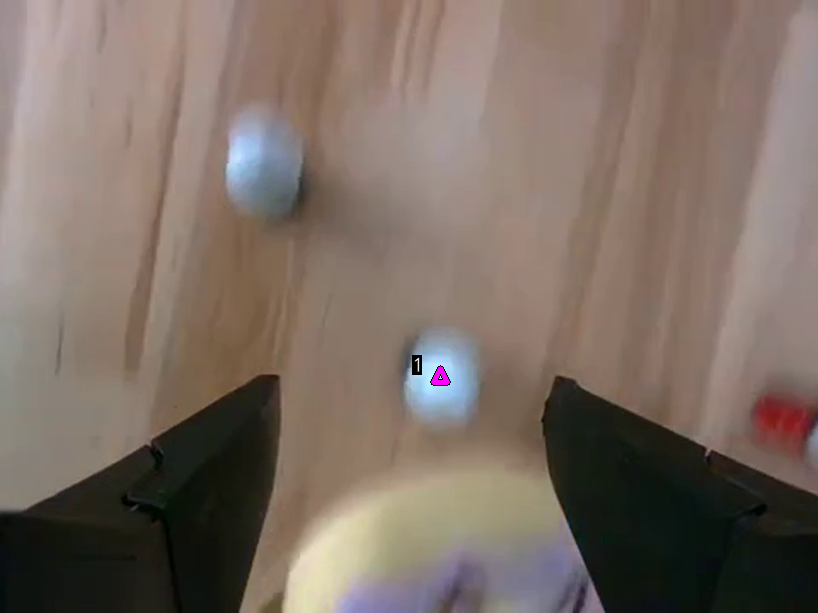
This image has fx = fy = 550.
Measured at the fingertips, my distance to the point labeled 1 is 1.9 centimetres.
